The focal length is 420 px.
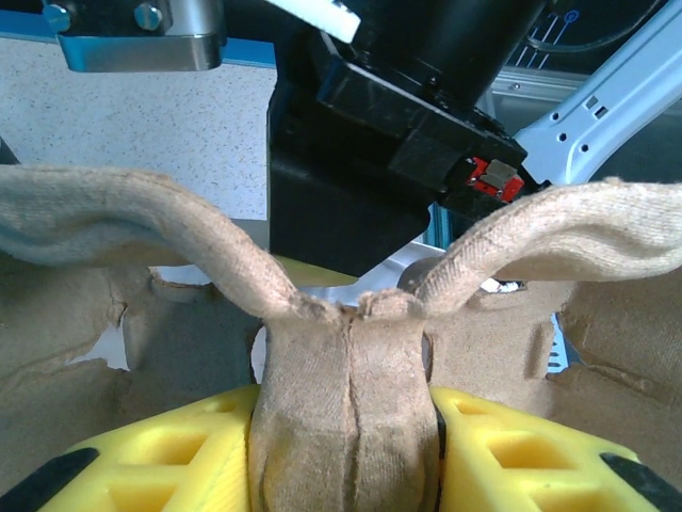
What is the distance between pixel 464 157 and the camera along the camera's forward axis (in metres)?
0.103

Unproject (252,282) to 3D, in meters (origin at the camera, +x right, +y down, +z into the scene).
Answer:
(-0.013, 0.004, 0.062)

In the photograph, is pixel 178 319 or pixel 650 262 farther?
pixel 178 319

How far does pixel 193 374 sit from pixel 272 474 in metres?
0.046

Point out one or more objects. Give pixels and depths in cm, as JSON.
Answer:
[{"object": "carrier", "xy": [346, 396], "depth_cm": 6.6}]

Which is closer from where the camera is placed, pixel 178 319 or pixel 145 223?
pixel 145 223

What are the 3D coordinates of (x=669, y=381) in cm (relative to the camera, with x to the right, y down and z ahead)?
(8.2, 3.1, 10.2)

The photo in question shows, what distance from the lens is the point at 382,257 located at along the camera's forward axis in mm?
150

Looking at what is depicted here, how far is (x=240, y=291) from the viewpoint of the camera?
63mm

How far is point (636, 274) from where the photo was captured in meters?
0.076

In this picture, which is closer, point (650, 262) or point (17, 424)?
point (650, 262)

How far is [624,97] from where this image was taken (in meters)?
0.292

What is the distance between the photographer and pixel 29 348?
94mm

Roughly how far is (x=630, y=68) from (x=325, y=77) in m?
0.300

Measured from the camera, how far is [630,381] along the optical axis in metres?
0.109

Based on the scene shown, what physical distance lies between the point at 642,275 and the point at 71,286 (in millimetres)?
120

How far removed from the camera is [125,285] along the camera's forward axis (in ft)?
0.332
